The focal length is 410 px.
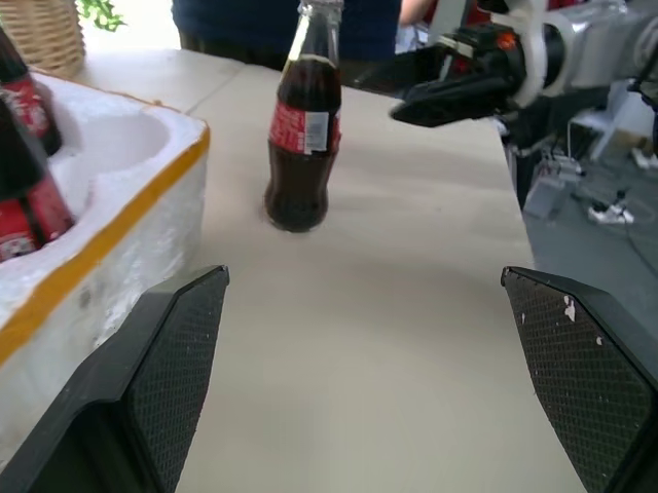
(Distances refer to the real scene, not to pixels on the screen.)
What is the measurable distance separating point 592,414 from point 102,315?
0.220 metres

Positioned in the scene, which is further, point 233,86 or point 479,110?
point 233,86

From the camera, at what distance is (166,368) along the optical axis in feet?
0.218

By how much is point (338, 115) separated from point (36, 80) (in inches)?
7.87

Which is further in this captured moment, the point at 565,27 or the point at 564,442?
the point at 565,27

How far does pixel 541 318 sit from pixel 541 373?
12 millimetres

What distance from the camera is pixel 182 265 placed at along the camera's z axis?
29.5 cm

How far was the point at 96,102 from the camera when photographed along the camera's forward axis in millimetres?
263

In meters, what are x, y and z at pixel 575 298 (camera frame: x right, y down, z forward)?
(0.046, 0.009, 0.075)

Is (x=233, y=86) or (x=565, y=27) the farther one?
(x=233, y=86)

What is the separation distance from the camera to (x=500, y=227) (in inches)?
16.18

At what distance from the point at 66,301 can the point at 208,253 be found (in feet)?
0.479

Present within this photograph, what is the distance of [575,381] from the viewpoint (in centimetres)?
7.4

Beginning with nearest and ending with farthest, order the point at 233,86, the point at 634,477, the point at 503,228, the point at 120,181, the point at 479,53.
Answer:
the point at 634,477 < the point at 120,181 < the point at 479,53 < the point at 503,228 < the point at 233,86

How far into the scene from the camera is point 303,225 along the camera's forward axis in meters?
0.351

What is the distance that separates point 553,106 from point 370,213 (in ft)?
0.577

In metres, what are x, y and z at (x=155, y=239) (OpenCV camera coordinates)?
(-0.104, -0.005, 0.244)

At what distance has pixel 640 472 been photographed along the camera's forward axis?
2.37 inches

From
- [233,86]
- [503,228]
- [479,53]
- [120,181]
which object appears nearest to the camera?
[120,181]

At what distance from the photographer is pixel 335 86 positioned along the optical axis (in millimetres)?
291

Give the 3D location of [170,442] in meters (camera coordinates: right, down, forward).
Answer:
(-0.026, 0.033, 0.067)

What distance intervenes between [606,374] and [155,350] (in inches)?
2.87

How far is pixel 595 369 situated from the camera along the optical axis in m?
0.068
